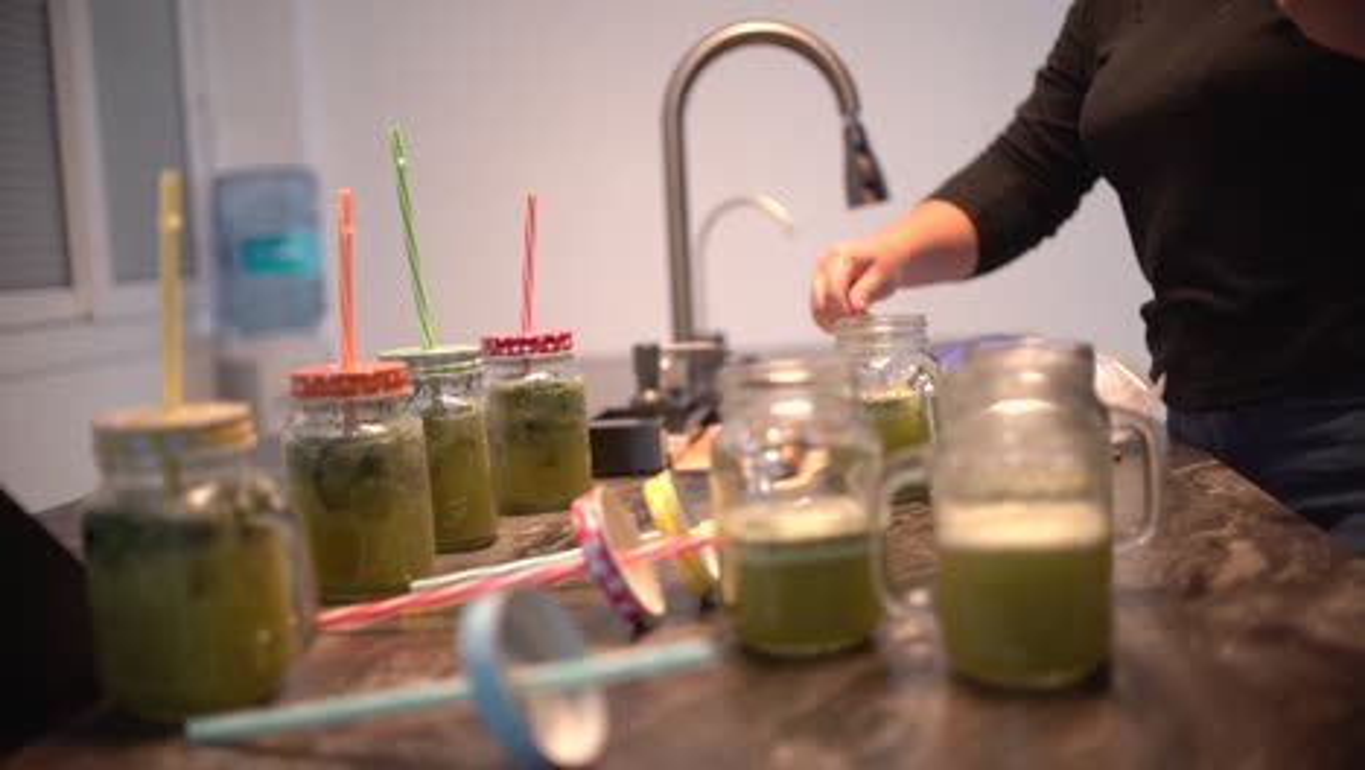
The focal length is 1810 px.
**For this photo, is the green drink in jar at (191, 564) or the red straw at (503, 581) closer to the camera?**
the green drink in jar

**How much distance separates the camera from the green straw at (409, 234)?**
approx. 105.8 centimetres

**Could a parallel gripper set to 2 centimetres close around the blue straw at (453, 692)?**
yep

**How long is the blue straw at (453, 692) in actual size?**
approx. 20.9 centimetres

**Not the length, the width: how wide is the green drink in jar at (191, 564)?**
approx. 9.6 centimetres

